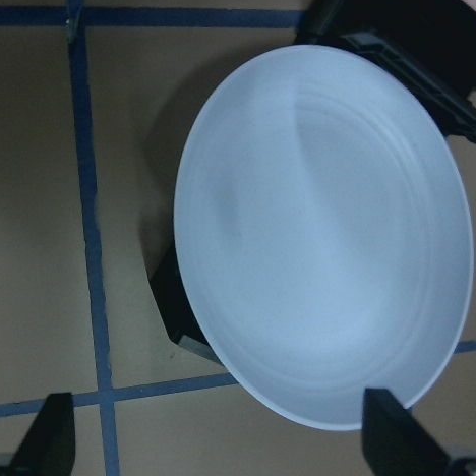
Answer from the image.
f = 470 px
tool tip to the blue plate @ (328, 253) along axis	14.2 cm
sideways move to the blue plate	right 8.3 cm
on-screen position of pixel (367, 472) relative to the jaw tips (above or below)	below
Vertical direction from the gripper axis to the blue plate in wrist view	up
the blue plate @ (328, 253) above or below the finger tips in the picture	above
